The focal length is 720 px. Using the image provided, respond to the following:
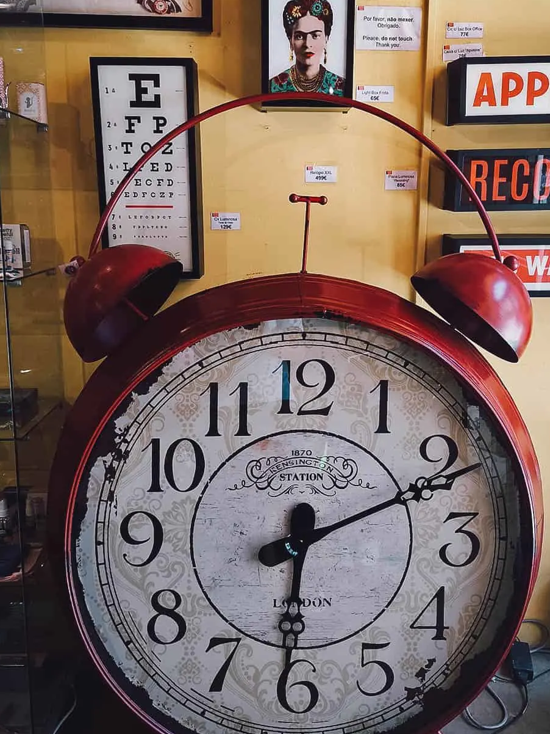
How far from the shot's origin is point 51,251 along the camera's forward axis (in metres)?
1.83

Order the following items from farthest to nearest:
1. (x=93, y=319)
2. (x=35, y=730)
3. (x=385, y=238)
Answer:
(x=385, y=238) > (x=35, y=730) > (x=93, y=319)

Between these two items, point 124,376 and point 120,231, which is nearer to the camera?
point 124,376

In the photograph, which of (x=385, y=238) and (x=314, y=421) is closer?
(x=314, y=421)

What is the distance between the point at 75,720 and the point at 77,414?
80 cm

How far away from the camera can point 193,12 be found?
1.74 m

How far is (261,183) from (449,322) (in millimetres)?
668

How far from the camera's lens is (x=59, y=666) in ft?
5.78

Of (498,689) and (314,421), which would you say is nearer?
(314,421)

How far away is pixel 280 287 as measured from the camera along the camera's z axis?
4.31 ft

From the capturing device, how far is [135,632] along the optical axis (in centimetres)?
139

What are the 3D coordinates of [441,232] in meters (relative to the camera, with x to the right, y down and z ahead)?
(0.44, -0.35, 1.86)

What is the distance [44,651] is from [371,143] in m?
1.48

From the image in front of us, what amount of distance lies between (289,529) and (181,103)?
1.05 m

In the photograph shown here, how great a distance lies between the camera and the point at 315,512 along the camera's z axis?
1365 mm

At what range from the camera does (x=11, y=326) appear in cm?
167

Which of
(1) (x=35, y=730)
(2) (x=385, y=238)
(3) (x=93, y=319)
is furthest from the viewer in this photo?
(2) (x=385, y=238)

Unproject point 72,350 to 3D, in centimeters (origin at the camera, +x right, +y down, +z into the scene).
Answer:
(-53, -4, 188)

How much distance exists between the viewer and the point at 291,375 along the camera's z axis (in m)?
1.33

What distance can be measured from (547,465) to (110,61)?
1546 millimetres

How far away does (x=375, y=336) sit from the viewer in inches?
51.5

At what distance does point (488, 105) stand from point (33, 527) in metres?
1.50

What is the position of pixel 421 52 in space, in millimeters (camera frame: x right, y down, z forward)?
(368, -787, 1779)
